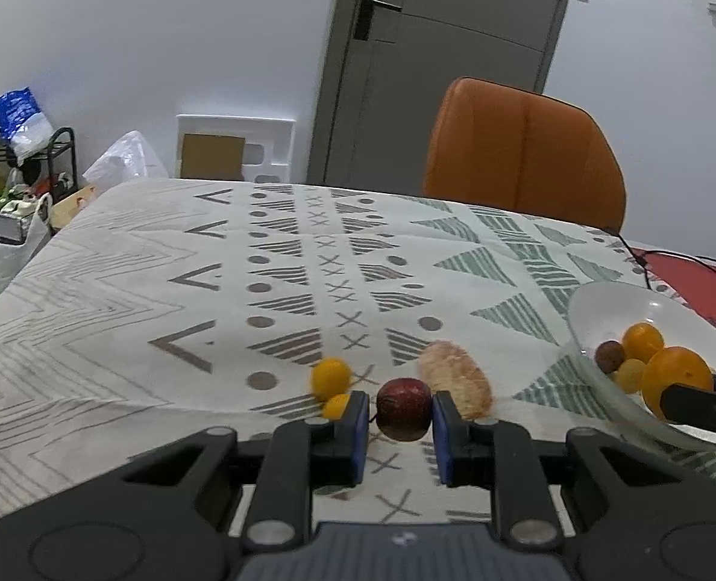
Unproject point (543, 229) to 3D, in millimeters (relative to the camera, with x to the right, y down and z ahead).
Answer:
(246, -83, 558)

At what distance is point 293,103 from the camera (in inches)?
61.93

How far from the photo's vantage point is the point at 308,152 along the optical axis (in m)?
1.679

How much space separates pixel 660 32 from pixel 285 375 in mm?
1420

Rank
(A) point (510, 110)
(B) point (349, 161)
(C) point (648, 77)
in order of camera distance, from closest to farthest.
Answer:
(A) point (510, 110) → (C) point (648, 77) → (B) point (349, 161)

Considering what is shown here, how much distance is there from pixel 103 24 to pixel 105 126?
0.416 meters

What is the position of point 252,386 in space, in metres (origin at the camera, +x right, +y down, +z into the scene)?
(-0.064, 0.058, 0.262)

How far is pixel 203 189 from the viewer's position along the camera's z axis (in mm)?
491

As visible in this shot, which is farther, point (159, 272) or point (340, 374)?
point (159, 272)

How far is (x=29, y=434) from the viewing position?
0.626ft

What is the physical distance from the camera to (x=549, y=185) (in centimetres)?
84.5

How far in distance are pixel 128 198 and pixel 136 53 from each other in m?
1.343

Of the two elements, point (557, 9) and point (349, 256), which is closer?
point (349, 256)

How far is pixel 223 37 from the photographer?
1.396 m

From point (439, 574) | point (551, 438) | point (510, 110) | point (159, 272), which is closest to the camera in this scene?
point (439, 574)

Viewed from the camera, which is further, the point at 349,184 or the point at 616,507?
the point at 349,184

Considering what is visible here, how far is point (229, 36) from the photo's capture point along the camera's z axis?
1.397 m

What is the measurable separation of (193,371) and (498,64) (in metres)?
1.726

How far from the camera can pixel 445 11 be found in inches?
56.12

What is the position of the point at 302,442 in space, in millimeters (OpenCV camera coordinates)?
(-12, 32, 91)

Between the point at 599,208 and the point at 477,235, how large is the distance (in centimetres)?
51.6

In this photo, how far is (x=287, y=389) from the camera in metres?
0.265

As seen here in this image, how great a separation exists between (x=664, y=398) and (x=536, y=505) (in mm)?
162
